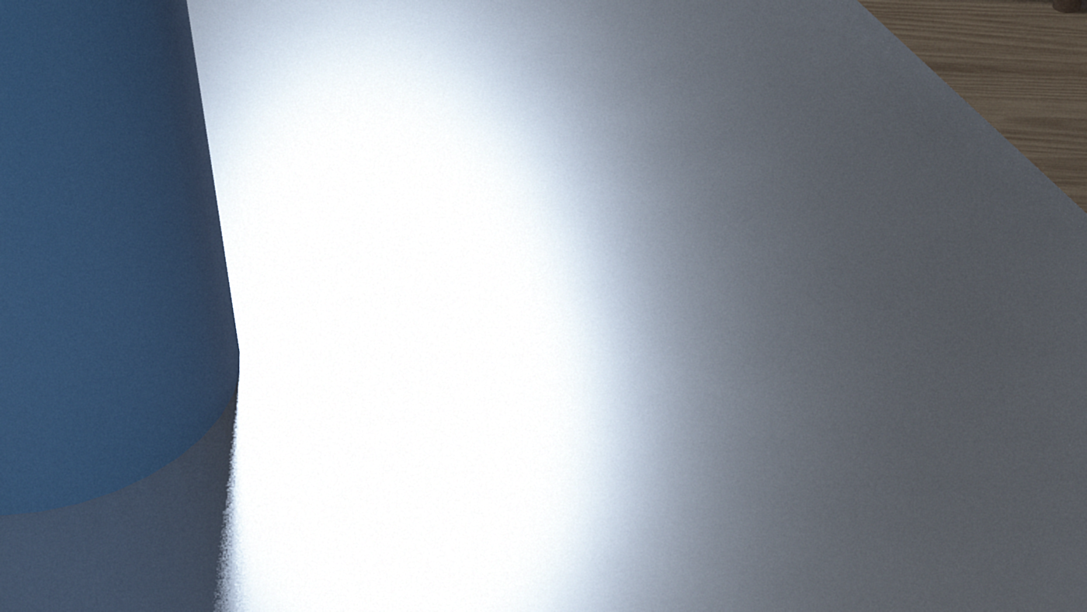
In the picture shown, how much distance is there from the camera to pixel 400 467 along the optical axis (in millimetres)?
329

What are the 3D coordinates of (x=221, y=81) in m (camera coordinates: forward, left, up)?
(0.440, 0.076, 0.053)

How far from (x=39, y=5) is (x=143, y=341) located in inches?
2.58

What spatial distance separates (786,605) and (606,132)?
149 mm

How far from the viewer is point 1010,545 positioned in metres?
0.31

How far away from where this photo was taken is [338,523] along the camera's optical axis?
318 mm

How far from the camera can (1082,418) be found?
335 mm

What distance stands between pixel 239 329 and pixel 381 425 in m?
0.04

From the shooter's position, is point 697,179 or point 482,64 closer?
point 697,179

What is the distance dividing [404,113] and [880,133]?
10.7 cm

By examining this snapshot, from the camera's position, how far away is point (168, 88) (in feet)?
0.99

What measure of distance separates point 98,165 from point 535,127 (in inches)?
5.76

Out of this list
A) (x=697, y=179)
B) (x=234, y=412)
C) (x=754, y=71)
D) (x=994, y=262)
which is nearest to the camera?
(x=234, y=412)

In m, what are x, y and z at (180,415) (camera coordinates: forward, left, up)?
(0.329, 0.064, -0.019)

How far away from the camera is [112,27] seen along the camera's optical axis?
28.4 centimetres

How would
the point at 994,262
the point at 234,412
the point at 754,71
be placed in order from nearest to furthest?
the point at 234,412 < the point at 994,262 < the point at 754,71

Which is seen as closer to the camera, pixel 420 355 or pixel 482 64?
pixel 420 355

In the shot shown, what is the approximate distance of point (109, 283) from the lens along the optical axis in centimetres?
30.3

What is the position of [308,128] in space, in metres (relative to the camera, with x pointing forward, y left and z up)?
(0.422, 0.053, 0.040)

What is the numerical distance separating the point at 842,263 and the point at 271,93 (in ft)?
0.47

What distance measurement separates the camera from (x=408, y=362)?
35.3 centimetres

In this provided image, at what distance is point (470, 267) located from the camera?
0.38 m

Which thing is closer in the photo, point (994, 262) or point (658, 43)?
point (994, 262)
